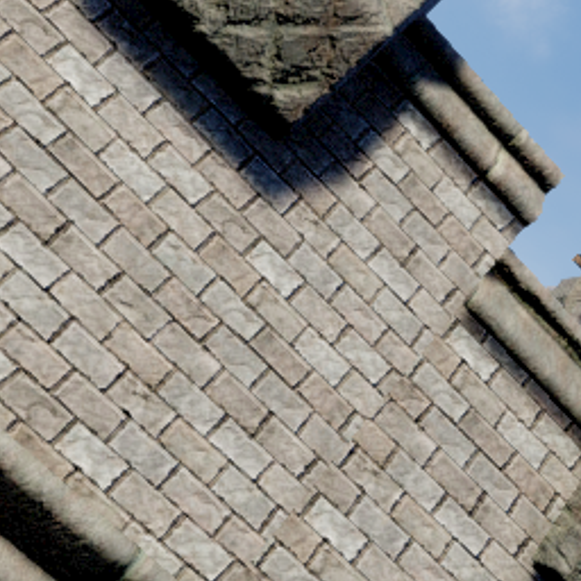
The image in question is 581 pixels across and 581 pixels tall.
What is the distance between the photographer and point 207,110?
3.79 meters

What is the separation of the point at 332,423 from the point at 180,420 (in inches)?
29.7

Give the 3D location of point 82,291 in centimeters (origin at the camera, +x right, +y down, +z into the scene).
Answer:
(-93, -1, 355)

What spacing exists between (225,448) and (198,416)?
20 cm

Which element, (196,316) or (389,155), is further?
(389,155)

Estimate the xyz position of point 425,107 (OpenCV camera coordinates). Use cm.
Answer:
(79, -106, 405)

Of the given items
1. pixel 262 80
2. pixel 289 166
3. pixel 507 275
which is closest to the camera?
pixel 262 80

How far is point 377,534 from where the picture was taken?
3822mm

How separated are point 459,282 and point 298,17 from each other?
5.52ft

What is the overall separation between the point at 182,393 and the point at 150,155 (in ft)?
3.84

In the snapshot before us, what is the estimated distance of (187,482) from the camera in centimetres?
358

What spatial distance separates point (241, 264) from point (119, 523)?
1.31 m

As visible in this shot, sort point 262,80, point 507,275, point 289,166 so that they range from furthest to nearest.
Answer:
point 507,275, point 289,166, point 262,80

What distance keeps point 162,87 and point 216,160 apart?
1.46ft

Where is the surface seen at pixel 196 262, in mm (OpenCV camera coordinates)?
(-437, -151, 3698)

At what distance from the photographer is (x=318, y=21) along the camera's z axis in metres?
3.52

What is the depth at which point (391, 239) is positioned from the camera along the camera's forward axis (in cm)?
398

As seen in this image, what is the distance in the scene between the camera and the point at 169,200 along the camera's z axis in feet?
12.1

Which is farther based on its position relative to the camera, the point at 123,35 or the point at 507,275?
the point at 507,275

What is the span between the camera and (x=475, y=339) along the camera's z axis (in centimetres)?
408

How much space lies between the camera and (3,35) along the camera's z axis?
3.58 metres

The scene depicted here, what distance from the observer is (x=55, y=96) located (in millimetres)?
3609
